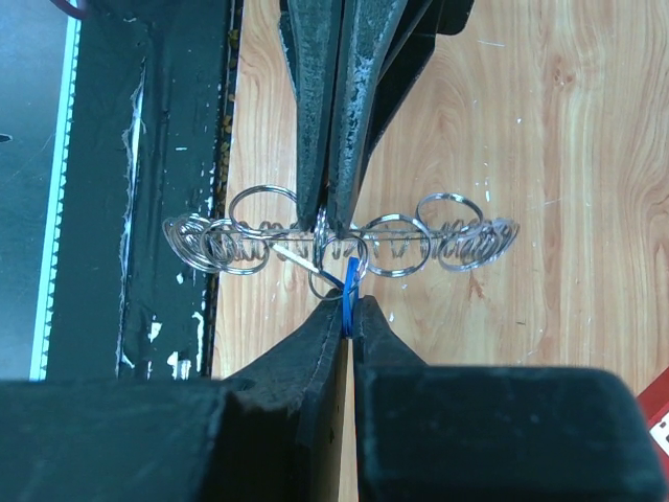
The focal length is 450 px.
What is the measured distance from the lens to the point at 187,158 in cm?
37.1

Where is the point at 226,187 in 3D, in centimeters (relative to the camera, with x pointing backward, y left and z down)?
(-36.8, 8.6, -5.1)

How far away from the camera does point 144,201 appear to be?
0.368 m

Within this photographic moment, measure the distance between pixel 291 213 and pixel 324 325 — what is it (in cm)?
25.6

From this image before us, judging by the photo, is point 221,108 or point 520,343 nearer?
point 520,343

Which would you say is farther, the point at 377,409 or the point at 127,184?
the point at 127,184

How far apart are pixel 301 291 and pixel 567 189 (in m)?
0.232

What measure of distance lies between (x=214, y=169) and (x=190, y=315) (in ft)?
0.385

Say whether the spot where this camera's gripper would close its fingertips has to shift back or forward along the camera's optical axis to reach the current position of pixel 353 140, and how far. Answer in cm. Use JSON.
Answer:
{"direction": "back", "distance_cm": 4.4}

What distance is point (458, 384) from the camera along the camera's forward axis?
0.033m

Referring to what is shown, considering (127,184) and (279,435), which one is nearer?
(279,435)

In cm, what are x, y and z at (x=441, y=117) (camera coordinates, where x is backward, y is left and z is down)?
(-36.4, -8.9, -11.0)

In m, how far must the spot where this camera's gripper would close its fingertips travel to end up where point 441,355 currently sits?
0.222

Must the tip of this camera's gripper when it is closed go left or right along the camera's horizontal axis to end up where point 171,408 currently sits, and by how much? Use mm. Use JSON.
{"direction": "left", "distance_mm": 18}

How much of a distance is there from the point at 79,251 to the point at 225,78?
7.07 inches

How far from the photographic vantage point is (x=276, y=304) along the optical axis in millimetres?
357

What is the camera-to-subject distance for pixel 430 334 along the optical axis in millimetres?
349

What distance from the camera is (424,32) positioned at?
0.468 feet

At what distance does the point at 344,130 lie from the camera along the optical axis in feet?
0.341

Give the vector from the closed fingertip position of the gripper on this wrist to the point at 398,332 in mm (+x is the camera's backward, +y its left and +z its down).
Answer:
(-201, -45, 46)

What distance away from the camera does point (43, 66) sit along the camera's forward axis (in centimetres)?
38.1

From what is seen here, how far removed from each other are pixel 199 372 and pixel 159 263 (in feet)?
0.300

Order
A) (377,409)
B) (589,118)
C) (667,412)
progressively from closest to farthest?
(377,409)
(667,412)
(589,118)

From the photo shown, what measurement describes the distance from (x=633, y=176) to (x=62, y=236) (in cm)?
46.5

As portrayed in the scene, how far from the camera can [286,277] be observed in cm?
35.9

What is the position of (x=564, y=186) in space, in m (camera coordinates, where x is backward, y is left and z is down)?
(-0.354, -0.190, -0.053)

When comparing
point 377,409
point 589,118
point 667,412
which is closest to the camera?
point 377,409
